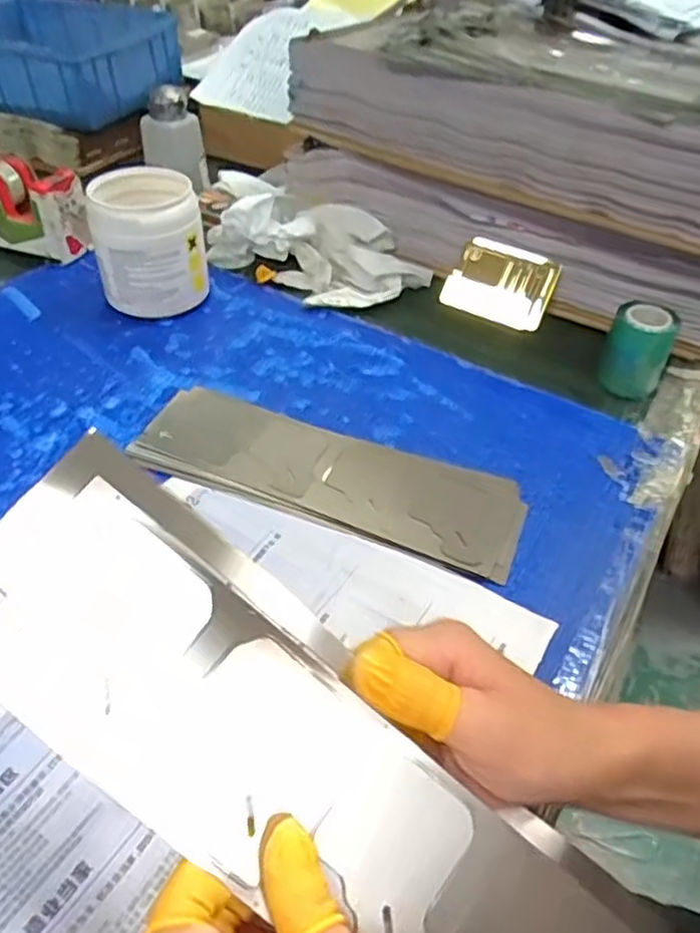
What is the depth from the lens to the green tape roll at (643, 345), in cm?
57.2
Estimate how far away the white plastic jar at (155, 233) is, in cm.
62.4
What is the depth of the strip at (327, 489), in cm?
49.8
